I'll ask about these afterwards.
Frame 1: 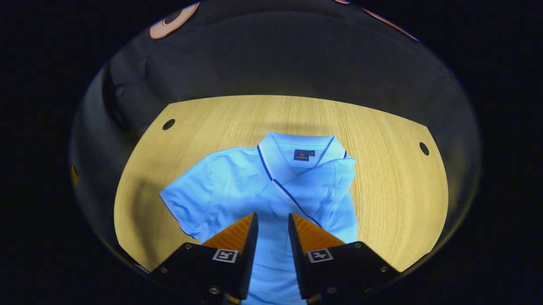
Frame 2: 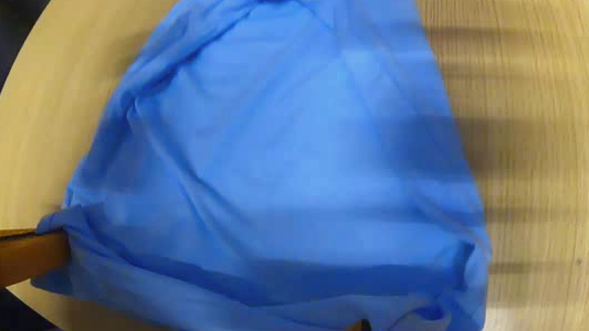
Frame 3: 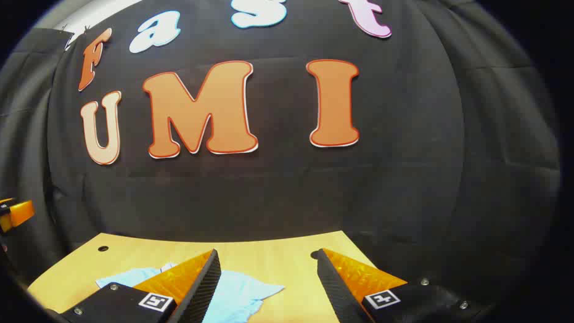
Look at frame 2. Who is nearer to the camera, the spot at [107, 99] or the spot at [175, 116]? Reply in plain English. The spot at [175, 116] is closer to the camera.
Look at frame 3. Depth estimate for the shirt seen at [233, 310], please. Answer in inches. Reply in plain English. Roughly 11.8 inches from the viewpoint.
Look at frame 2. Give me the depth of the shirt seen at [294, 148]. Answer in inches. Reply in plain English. Looks like 8.0 inches.
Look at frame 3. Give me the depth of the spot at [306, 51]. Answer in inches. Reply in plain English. It's 19.2 inches away.
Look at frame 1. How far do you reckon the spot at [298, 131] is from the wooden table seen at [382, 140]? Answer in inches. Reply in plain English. About 9.0 inches, straight-line.
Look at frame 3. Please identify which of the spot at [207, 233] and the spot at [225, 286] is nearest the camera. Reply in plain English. The spot at [225, 286] is closest.
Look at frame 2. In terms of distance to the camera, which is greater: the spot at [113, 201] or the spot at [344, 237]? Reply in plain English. The farther one is the spot at [113, 201].
